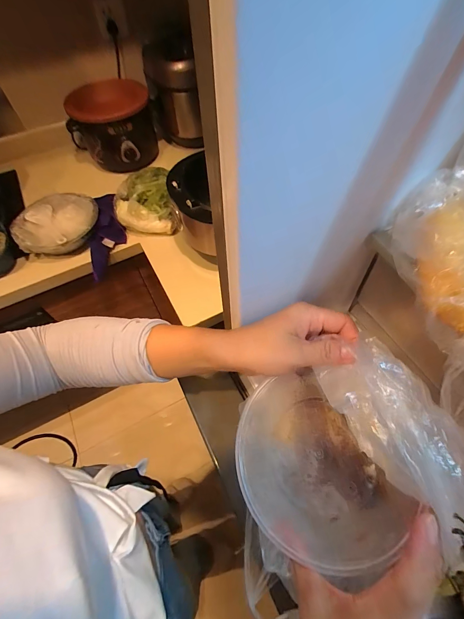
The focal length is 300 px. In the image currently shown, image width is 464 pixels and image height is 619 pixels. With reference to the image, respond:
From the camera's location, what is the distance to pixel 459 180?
196 millimetres

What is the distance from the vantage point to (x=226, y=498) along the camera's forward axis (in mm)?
1213

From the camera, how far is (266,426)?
26.3 cm

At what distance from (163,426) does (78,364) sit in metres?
1.169

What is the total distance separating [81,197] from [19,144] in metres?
0.415

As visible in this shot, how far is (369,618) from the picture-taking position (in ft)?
0.569

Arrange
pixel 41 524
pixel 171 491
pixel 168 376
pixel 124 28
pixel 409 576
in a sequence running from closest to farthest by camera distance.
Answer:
pixel 409 576 < pixel 41 524 < pixel 168 376 < pixel 124 28 < pixel 171 491

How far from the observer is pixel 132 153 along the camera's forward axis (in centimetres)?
90.0

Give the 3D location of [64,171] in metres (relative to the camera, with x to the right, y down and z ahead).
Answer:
(-0.568, -0.471, 1.024)

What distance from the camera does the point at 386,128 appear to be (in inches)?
6.47

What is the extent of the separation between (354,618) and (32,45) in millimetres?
1425

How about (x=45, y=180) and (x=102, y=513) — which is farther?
(x=45, y=180)

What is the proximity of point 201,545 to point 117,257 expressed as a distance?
3.318 ft

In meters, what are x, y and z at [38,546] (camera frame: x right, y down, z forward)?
(-0.125, 0.154, 0.198)

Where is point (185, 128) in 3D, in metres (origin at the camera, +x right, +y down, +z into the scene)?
(-0.165, -0.644, 1.058)

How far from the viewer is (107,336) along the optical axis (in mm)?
299

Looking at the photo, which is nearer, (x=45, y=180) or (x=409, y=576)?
(x=409, y=576)

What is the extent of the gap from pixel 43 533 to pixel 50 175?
3.687 feet

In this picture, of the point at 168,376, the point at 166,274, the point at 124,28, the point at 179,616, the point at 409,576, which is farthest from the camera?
the point at 124,28

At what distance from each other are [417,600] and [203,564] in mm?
1131

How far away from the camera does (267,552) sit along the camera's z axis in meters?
0.242

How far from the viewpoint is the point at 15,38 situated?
909mm

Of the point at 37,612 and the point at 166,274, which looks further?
the point at 166,274
